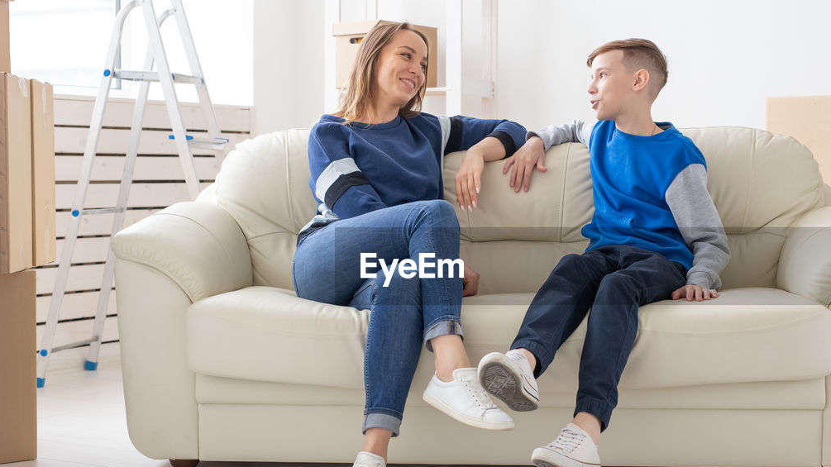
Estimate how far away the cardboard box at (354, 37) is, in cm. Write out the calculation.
Edges: (335, 55), (437, 52)
Real span ~ 38.2 cm
Span in the image = sqrt((437 - 335)**2 + (55 - 52)**2) = 102 px
Focal length ~ 1070 px
Distance from the camera = focal length * real span / span in the image = 1070 * 38.2 / 102 = 400.7 cm
